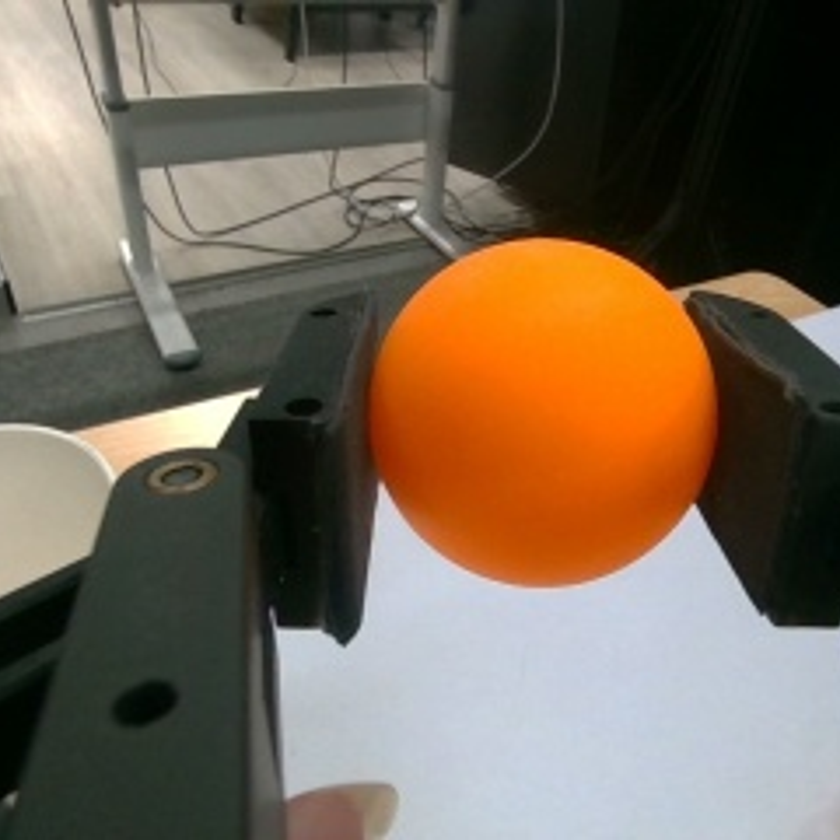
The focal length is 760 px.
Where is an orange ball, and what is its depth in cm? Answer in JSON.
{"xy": [540, 386], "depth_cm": 9.1}
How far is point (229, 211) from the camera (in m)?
2.141
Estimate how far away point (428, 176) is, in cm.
207.6
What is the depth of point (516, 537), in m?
0.096
